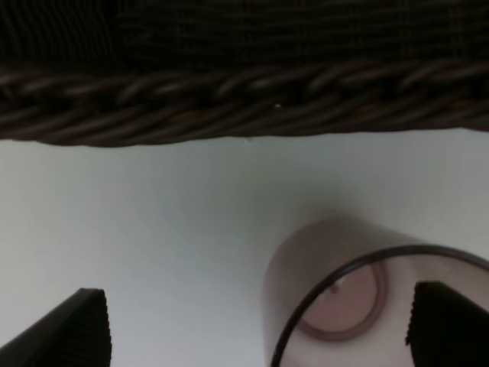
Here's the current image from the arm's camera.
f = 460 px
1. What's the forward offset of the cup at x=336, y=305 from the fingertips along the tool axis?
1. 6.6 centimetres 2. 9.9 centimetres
1. 6.6 centimetres
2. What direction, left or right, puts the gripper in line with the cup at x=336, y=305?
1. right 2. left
1. right
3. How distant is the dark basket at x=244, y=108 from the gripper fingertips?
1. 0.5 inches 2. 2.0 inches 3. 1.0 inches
2. 2.0 inches
